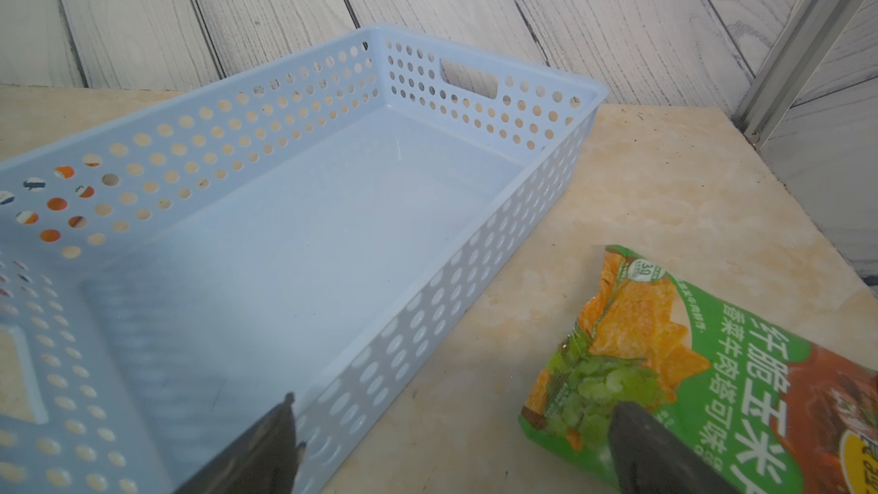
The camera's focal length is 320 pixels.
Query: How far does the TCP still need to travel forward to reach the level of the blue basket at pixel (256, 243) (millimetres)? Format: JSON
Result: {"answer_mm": 144}
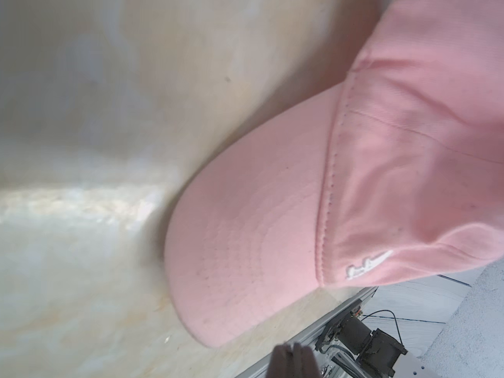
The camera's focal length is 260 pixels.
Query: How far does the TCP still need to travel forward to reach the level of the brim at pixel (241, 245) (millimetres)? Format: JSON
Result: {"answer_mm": 37}
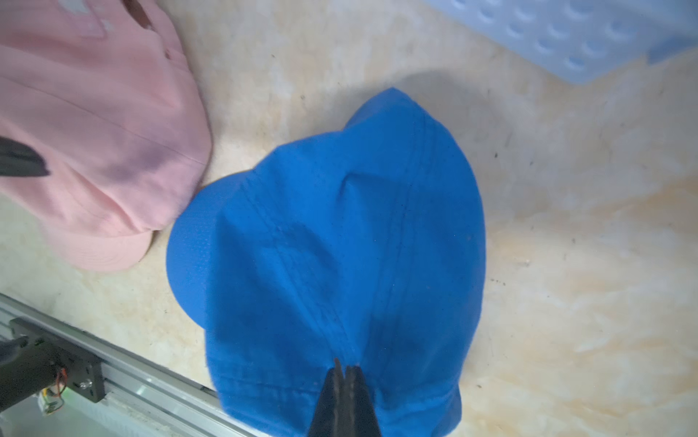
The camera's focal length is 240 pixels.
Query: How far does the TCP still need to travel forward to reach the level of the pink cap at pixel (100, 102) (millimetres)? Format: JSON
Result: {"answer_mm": 103}
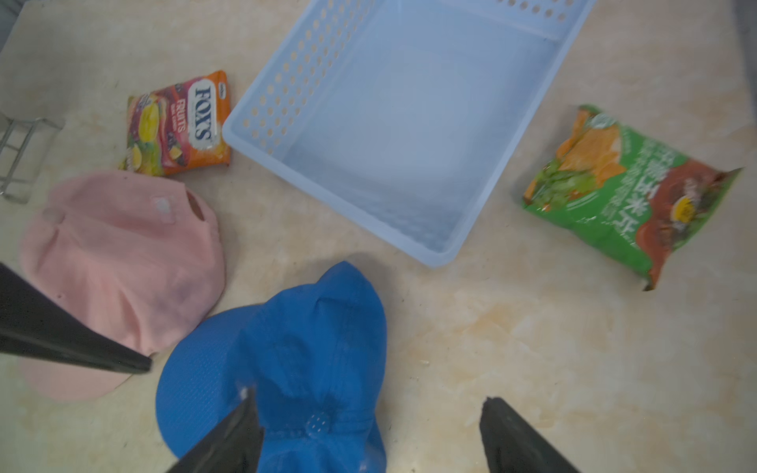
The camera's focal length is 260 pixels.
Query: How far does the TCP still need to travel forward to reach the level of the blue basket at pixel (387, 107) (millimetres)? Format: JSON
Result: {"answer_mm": 298}
